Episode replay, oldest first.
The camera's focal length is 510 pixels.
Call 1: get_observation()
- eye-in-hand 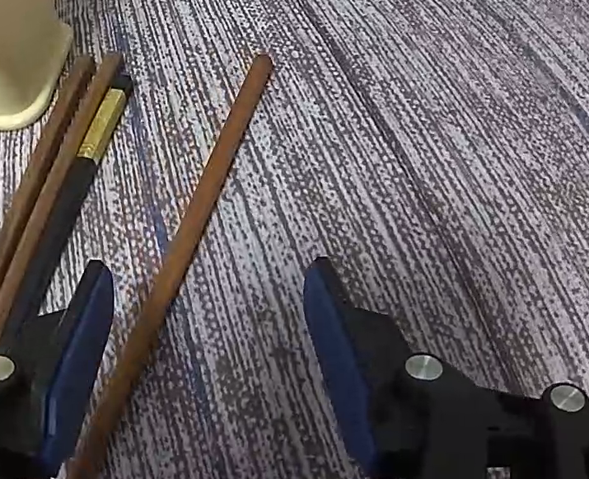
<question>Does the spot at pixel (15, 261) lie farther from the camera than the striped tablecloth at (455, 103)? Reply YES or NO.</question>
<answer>NO</answer>
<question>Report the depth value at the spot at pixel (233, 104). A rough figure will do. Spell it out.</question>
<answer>eighteen centimetres</answer>
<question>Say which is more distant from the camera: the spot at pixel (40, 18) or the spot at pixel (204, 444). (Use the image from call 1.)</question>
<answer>the spot at pixel (40, 18)</answer>
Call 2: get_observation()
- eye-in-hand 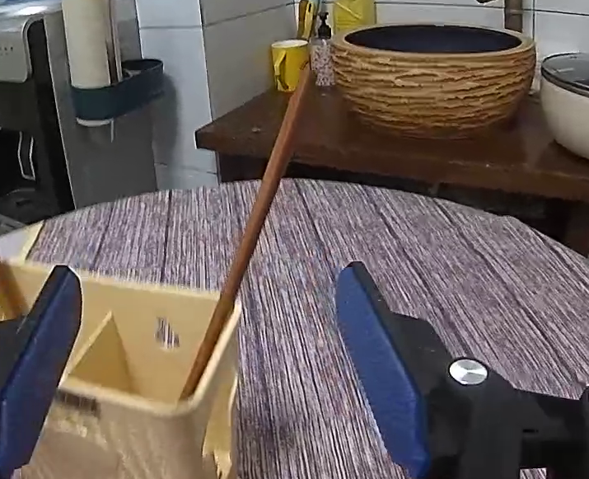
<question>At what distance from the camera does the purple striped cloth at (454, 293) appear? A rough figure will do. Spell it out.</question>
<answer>forty-seven centimetres</answer>
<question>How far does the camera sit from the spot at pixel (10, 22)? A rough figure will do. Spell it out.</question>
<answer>sixty-nine centimetres</answer>
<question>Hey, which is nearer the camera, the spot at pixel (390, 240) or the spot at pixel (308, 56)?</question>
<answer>the spot at pixel (390, 240)</answer>
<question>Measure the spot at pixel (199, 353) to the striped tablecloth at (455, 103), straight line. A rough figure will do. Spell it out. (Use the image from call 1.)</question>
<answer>thirteen centimetres</answer>
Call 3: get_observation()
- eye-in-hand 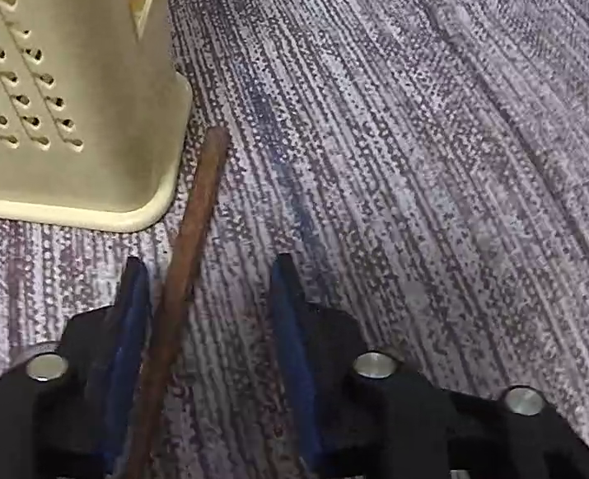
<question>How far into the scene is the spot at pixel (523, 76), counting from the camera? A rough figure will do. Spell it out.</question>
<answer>eighteen centimetres</answer>
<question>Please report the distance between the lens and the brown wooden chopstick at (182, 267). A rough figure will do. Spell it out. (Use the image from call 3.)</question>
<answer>thirteen centimetres</answer>
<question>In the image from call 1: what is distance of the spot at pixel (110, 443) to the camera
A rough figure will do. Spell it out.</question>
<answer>twelve centimetres</answer>
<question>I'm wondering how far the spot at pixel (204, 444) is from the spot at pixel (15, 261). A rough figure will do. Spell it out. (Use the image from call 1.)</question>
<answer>eight centimetres</answer>
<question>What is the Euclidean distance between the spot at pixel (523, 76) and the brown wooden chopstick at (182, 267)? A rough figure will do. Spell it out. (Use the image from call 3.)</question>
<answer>fourteen centimetres</answer>
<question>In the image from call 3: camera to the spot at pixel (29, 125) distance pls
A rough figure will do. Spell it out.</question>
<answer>ten centimetres</answer>
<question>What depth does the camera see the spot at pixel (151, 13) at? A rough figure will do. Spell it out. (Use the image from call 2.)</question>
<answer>eighty-nine centimetres</answer>
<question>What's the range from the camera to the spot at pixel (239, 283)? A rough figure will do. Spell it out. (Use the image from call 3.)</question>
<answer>thirteen centimetres</answer>
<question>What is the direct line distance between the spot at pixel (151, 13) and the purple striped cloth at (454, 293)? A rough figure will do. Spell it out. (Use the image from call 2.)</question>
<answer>seventy-eight centimetres</answer>
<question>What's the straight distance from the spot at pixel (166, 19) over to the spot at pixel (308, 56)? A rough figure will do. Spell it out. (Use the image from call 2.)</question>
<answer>thirty-four centimetres</answer>
